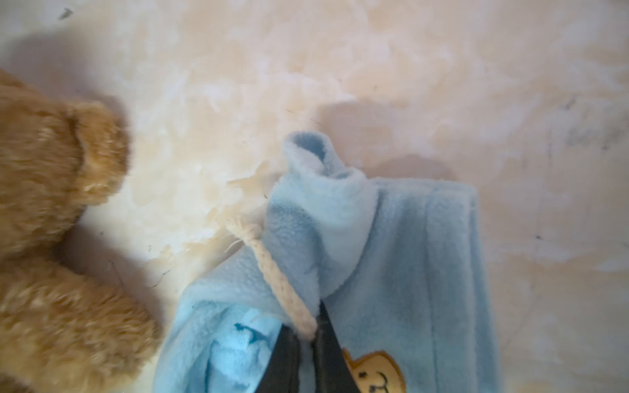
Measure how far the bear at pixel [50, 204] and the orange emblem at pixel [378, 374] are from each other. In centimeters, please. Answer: 19.7 centimeters
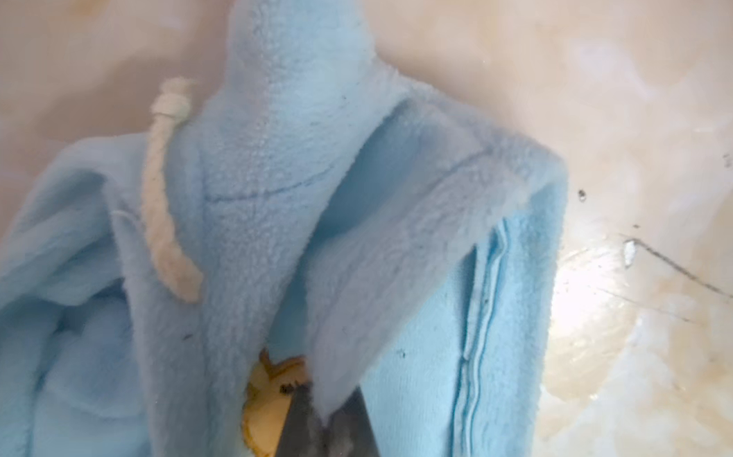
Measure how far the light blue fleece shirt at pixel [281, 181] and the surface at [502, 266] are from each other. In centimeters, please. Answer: 6.7 centimeters
